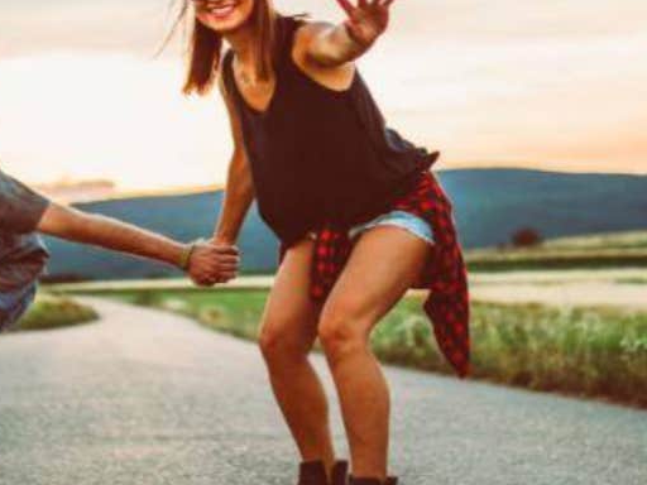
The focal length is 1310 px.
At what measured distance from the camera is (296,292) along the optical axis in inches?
171

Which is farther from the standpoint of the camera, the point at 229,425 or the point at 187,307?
the point at 187,307

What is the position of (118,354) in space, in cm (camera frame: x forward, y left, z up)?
(1927, 305, -166)

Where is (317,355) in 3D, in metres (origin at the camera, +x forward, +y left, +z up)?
(19.47, 0.09, -1.68)

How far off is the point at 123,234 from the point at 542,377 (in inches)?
335

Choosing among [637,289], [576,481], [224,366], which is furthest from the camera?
[637,289]

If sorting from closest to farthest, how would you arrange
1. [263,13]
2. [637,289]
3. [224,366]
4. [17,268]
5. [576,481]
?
[263,13]
[17,268]
[576,481]
[224,366]
[637,289]

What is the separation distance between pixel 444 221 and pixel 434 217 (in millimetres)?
45

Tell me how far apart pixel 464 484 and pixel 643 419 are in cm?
347

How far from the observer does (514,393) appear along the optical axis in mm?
11690

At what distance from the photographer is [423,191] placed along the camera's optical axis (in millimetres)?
4316

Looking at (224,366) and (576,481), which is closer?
(576,481)

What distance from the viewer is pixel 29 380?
44.6 ft

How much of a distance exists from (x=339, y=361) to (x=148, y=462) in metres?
3.15

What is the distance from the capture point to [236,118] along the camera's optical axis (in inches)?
178

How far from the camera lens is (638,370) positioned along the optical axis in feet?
37.1

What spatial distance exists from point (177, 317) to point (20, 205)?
1558 inches

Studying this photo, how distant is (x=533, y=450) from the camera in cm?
752

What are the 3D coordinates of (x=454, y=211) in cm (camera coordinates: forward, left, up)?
(444, -44, 10)

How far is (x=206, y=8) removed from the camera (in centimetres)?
423

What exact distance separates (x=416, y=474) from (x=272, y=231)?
229 centimetres

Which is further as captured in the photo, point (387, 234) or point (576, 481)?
point (576, 481)

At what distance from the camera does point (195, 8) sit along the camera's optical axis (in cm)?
428
